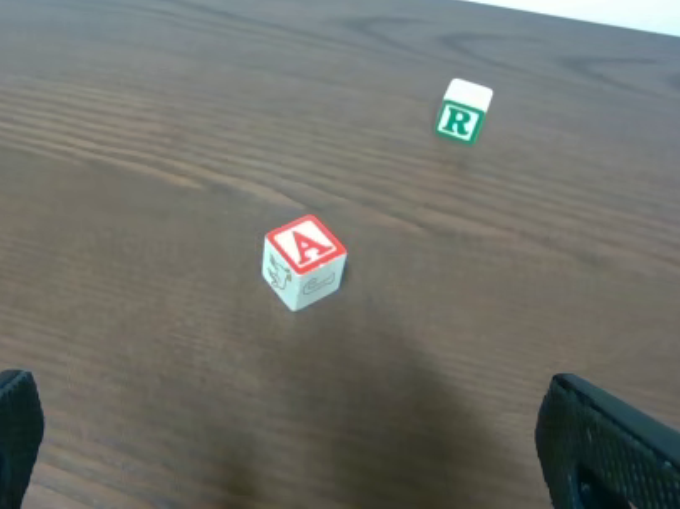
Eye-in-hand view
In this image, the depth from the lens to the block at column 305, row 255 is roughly 10.2in.
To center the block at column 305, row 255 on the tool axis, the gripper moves 0.4in right and 2.5in down.
